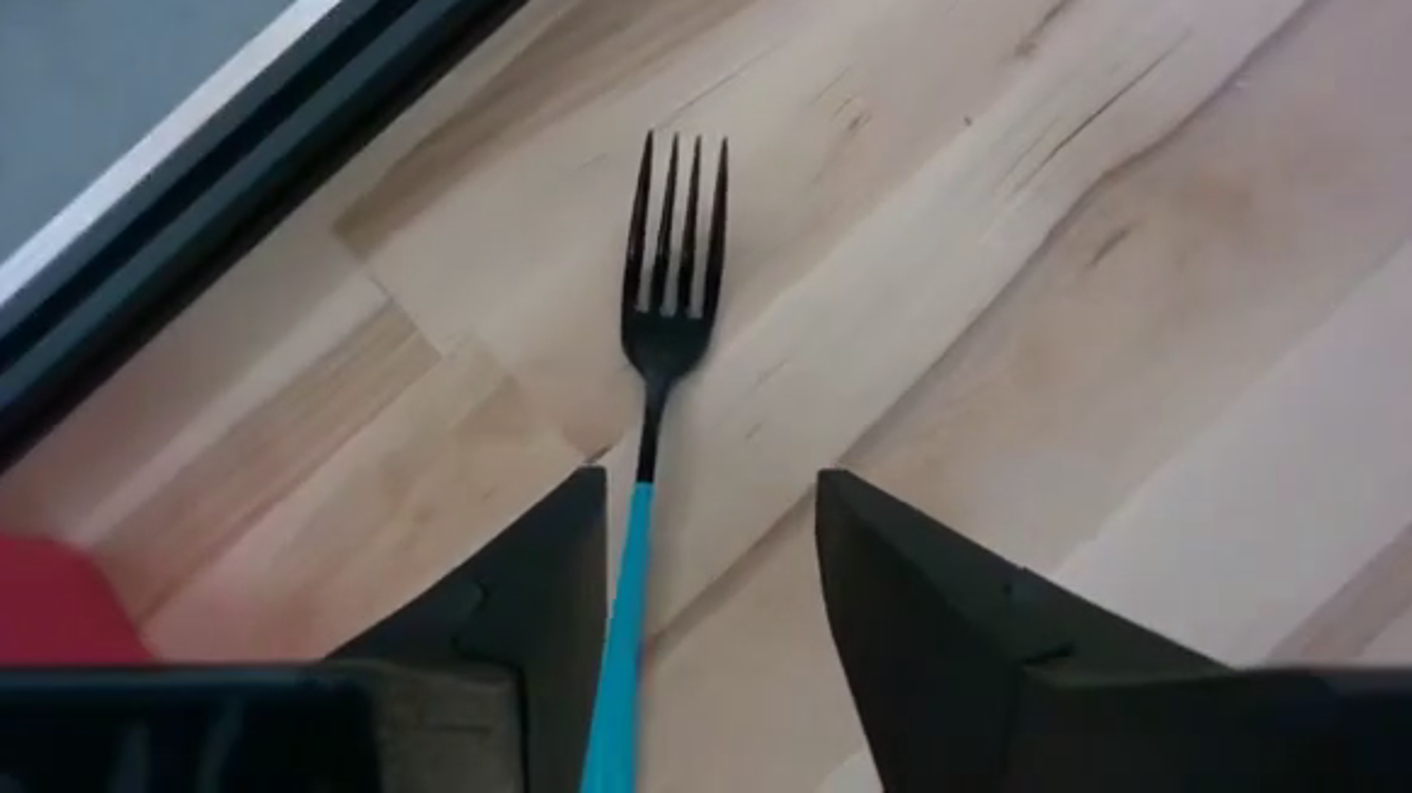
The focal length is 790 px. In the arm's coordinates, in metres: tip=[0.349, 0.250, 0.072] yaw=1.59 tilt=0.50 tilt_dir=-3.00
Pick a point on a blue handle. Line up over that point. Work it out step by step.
Blue handle: pixel (617, 709)
Going straight down, the gripper lands at: (709, 491)
Error right in the image ≈ -0.022 m
Error up in the image ≈ -0.049 m
Image right, in the arm's axes = (cos(yaw), sin(yaw)) = (cos(1.59), sin(1.59)) = (-0.019, 1.000)
Image up, in the arm's axes = (-sin(yaw), cos(yaw)) = (-1.000, -0.019)
Move = error right × image right + error up × image up = -0.022 × (-0.019, 1.000) + (-0.049) × (-1.000, -0.019) = (0.049, -0.021) m
Goal = tip + move = (0.349, 0.250) + (0.049, -0.021) = (0.398, 0.229) m
Distance to move = √(0.049² + (-0.021)²) = 0.053 m
Lined up before moving (within 0.02 m)? 0.053 ≥ 0.02, so no
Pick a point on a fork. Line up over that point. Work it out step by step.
Fork: pixel (665, 316)
Going straight down, the gripper lands at: (709, 491)
Error right in the image ≈ -0.010 m
Error up in the image ≈ 0.041 m
Image right, in the arm's axes = (cos(yaw), sin(yaw)) = (cos(1.59), sin(1.59)) = (-0.019, 1.000)
Image up, in the arm's axes = (-sin(yaw), cos(yaw)) = (-1.000, -0.019)
Move = error right × image right + error up × image up = -0.010 × (-0.019, 1.000) + 0.041 × (-1.000, -0.019) = (-0.041, -0.011) m
Goal = tip + move = (0.349, 0.250) + (-0.041, -0.011) = (0.308, 0.239) m
Distance to move = √((-0.041)² + (-0.011)²) = 0.042 m
Lined up before moving (within 0.02 m)? 0.042 ≥ 0.02, so no
